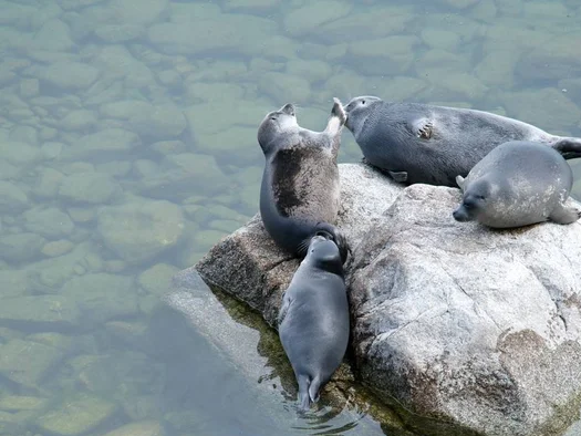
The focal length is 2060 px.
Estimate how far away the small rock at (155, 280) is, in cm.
1690.6
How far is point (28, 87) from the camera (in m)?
22.055
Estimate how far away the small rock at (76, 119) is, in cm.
2101.6
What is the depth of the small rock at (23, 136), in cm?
2062.5
